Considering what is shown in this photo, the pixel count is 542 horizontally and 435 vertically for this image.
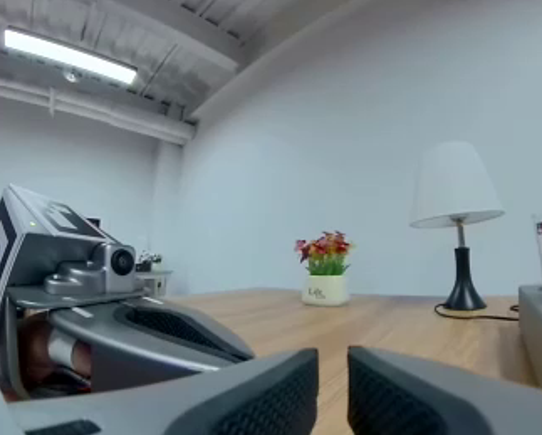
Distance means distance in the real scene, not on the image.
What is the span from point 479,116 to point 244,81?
2.16 meters

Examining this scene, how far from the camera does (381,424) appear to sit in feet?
0.23

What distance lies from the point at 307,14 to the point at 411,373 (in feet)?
7.81

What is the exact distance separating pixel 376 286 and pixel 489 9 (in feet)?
5.37

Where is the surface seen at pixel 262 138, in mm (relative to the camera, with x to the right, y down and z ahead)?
(-80, -643, 2050)

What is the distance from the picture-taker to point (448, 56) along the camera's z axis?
38.53 inches

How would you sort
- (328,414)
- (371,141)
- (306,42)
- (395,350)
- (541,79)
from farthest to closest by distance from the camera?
(306,42) > (371,141) > (541,79) > (395,350) > (328,414)

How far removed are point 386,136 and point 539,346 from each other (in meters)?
1.30

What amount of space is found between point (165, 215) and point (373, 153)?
2719mm

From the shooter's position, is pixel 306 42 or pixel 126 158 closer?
pixel 306 42

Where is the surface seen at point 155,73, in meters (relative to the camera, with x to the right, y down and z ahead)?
(-1.454, -1.716, 2.825)

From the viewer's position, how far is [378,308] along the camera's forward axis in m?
0.54

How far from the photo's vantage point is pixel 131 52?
2471mm

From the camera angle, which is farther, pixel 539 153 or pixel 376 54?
pixel 376 54

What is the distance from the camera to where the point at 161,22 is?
1.80 metres

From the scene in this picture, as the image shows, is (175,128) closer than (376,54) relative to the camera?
No

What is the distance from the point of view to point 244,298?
79.3 cm

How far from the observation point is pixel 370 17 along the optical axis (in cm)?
138.2

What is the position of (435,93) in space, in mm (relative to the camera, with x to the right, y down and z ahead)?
(804, -647, 1035)

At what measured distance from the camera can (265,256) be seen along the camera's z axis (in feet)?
6.11

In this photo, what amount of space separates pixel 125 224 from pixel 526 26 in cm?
409.0

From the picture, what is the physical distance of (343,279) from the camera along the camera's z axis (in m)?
0.63

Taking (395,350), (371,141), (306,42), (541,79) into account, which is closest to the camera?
(395,350)
